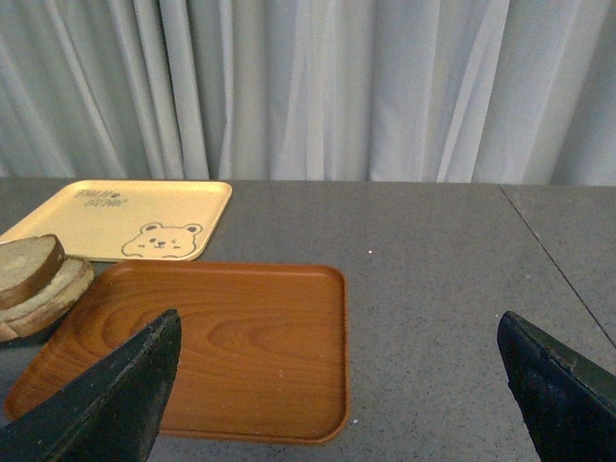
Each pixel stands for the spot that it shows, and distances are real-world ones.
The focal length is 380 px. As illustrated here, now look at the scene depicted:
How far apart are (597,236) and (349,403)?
47.2cm

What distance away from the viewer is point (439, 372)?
367 mm

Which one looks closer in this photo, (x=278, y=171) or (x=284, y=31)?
(x=284, y=31)

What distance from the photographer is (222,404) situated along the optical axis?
34.1 cm

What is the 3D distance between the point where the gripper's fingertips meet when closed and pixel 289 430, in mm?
264

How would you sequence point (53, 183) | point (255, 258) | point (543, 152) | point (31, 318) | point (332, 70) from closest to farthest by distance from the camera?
point (31, 318), point (255, 258), point (332, 70), point (543, 152), point (53, 183)

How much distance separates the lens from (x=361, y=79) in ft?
2.053

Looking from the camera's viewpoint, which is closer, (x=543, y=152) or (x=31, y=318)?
(x=31, y=318)

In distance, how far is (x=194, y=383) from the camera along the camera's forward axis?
0.360 m

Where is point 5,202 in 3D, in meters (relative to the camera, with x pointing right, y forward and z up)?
(-0.541, 0.677, 0.059)

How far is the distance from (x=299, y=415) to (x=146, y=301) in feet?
0.766

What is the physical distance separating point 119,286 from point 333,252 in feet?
0.913

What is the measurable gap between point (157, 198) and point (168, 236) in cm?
13.3

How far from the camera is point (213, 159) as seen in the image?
2.367 feet

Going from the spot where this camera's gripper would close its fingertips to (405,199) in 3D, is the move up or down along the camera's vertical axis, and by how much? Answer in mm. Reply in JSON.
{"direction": "up", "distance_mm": 84}

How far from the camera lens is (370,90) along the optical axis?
631 millimetres

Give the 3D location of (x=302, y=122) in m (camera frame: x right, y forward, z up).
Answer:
(-0.010, 0.647, 0.191)

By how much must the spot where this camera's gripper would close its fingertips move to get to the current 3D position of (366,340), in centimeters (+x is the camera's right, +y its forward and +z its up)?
(5.3, 30.0, -8.7)

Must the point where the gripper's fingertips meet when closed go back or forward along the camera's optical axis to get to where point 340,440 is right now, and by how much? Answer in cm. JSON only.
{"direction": "forward", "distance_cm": 21.4}

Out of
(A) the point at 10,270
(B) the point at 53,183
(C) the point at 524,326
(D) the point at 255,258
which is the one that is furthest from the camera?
(B) the point at 53,183

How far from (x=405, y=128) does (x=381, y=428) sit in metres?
0.470

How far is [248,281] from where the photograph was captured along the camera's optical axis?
48.1 cm

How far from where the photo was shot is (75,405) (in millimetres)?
65

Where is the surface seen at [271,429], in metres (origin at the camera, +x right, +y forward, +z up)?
(-0.031, 0.322, -0.164)

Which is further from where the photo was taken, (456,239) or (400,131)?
(400,131)

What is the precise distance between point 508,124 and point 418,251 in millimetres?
284

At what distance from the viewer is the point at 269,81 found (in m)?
0.618
